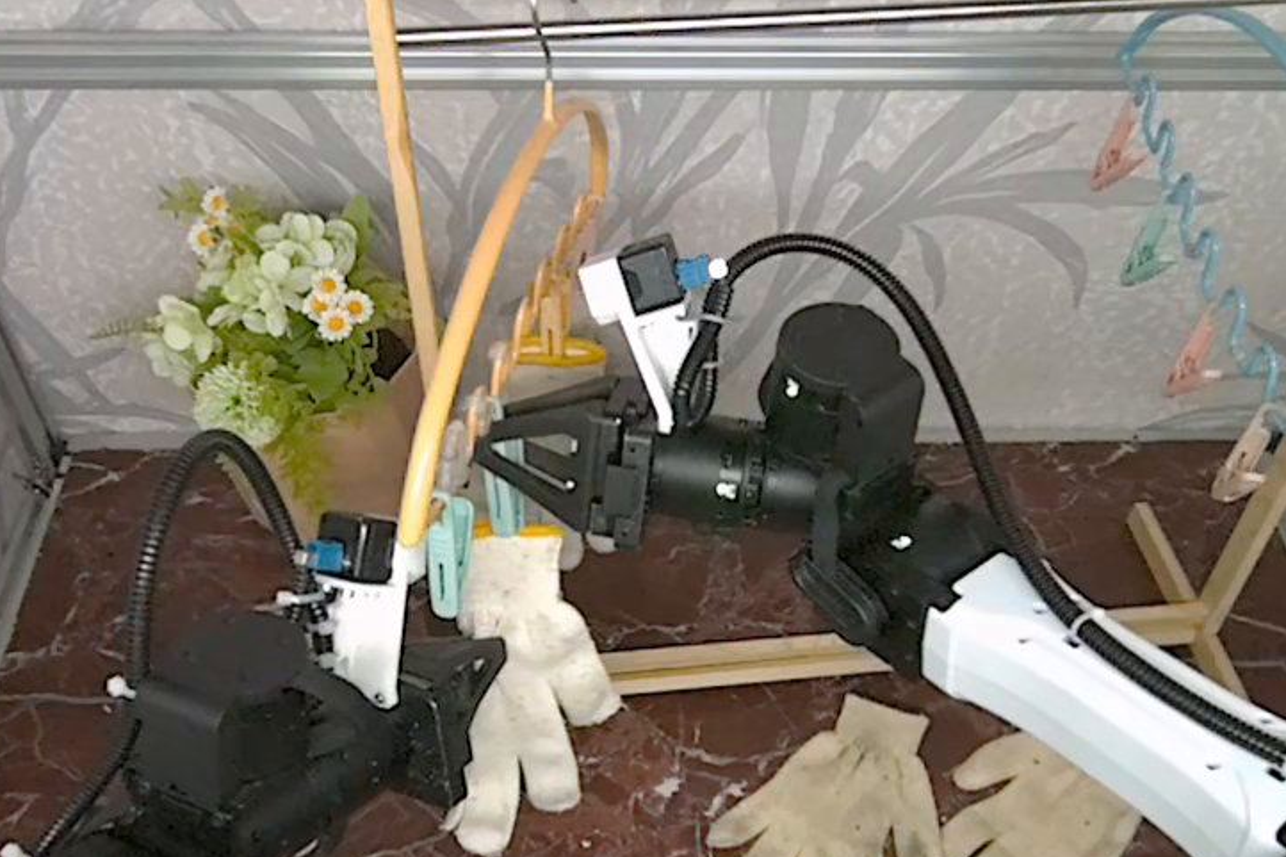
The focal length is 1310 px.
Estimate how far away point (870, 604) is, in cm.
61.3
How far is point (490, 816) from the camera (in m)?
0.770
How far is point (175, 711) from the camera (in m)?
0.518
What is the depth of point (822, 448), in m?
0.617
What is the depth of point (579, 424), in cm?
65.4
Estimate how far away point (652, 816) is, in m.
0.985
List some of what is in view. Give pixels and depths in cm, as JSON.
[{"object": "white glove", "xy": [818, 829], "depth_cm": 97.1}]
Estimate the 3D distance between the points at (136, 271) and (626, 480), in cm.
67.1
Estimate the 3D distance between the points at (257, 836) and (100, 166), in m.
0.689
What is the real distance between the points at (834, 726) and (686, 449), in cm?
44.2
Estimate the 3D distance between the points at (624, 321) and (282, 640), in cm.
22.7
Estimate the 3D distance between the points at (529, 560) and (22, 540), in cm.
70.3
